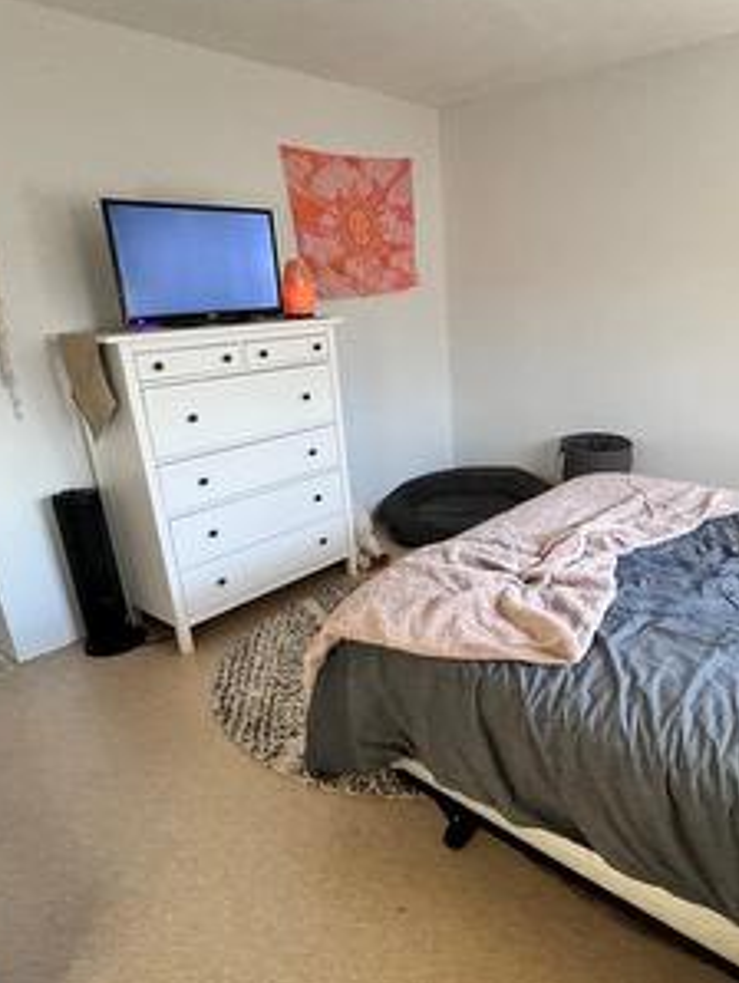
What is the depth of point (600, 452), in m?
3.410
